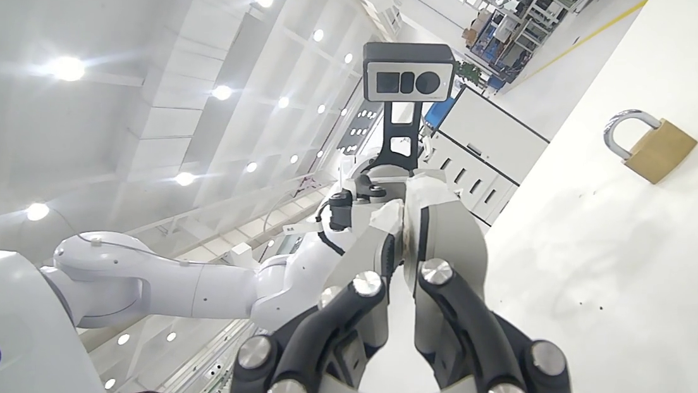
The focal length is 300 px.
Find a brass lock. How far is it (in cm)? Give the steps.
Pixel: (659, 151)
Endpoints: (628, 167), (662, 119)
Apparent size = sqrt((662 - 628)^2 + (167 - 119)^2) = 59 px
Real size: about 4.4 cm
Depth = focal length * real size / apparent size = 300 * 4.4 / 59 = 22.4 cm
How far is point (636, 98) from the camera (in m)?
0.34
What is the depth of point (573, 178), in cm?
37.6
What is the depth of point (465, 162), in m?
2.02
